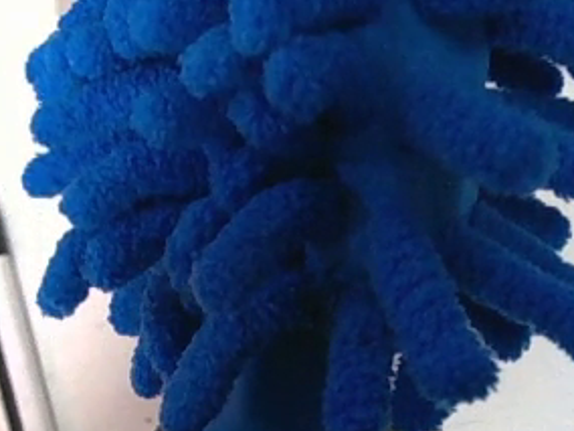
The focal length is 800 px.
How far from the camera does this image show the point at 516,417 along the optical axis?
10.41 inches

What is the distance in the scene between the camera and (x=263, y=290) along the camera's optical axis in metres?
0.10

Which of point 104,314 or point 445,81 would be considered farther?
point 104,314

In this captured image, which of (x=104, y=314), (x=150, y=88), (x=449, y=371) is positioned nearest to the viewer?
(x=449, y=371)

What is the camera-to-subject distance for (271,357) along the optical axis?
102 millimetres

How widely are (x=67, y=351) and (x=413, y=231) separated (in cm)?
28.2

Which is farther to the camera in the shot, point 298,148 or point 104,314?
point 104,314

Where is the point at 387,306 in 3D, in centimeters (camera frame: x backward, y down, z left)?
(-9.0, 1.0, -1.1)

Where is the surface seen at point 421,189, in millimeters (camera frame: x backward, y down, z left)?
(-95, -3, -16)

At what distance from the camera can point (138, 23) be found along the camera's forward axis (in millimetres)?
100

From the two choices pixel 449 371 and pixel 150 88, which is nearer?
pixel 449 371

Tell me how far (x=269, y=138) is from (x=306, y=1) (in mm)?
16

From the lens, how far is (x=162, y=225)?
109mm

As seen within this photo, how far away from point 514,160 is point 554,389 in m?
0.20

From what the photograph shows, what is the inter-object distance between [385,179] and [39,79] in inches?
2.12

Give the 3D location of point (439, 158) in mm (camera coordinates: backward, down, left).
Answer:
(-91, -6, -17)

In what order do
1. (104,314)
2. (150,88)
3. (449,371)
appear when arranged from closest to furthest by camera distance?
(449,371) → (150,88) → (104,314)

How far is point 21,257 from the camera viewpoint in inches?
14.17

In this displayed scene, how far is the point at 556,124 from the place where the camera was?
111mm

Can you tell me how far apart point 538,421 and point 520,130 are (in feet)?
0.66

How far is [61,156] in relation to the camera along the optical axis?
11.4 centimetres

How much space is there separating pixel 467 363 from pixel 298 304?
2.4 cm

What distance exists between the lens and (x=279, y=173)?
0.10 metres
